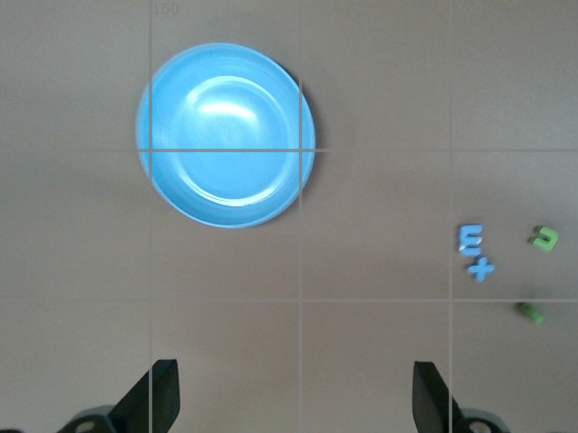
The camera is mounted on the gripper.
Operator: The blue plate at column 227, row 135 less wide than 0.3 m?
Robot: yep
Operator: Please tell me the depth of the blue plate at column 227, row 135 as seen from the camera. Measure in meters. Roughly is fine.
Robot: ~0.45 m
